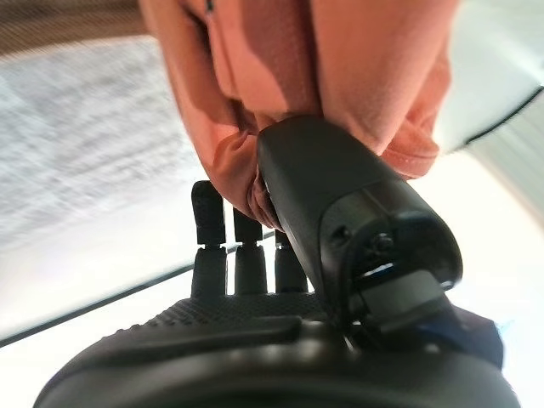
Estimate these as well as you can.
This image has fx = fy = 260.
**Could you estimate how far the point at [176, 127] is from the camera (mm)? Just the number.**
1106

